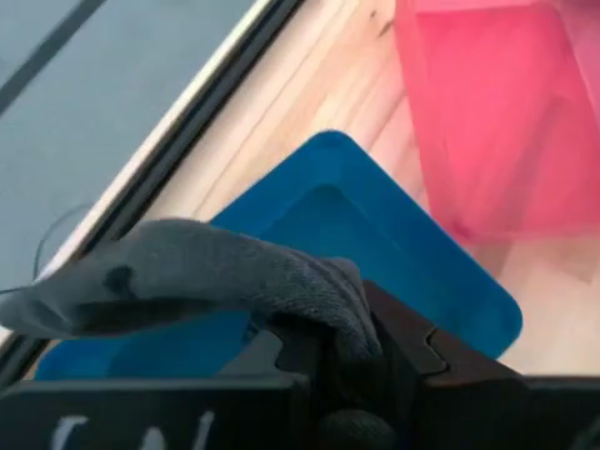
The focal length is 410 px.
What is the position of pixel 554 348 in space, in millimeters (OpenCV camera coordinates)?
(195, 94, 304)

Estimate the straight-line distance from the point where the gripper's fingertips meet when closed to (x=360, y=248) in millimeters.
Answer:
219

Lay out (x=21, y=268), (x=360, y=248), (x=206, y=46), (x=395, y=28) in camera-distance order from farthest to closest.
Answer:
(x=206, y=46)
(x=21, y=268)
(x=395, y=28)
(x=360, y=248)

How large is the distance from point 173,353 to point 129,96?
1266 millimetres

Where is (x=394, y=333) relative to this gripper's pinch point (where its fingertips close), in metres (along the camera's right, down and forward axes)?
(0.006, -0.001, -0.037)

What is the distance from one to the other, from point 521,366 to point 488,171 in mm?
159

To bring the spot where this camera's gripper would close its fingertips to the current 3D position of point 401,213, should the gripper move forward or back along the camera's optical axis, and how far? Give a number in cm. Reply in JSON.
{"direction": "forward", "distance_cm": 18.0}

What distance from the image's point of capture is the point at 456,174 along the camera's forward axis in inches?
13.56

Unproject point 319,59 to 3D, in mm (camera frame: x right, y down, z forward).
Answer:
(18, -153, 374)

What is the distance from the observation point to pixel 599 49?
0.354 m

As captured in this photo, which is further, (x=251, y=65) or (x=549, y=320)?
(x=251, y=65)

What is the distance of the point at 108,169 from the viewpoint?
128.3 cm

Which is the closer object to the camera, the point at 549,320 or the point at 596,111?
the point at 549,320

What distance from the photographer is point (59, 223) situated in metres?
1.234

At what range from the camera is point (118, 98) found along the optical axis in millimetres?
1352

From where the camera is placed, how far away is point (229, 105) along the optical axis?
0.360 metres

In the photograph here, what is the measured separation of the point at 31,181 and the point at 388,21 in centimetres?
128.4

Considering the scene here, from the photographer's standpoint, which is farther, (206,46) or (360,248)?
(206,46)

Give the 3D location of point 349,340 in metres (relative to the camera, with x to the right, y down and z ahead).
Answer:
(0.009, 0.022, 0.076)

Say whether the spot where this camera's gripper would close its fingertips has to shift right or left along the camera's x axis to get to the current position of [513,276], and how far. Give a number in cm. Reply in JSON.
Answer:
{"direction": "right", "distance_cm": 15.9}

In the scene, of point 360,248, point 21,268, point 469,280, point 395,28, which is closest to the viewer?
point 469,280

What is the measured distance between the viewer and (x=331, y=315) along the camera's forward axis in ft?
0.249

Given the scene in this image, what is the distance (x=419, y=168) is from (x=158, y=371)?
26.5 centimetres

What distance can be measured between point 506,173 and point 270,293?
0.329 meters

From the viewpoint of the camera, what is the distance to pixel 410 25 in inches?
12.85

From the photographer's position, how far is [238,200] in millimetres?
267

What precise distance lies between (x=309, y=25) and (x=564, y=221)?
287mm
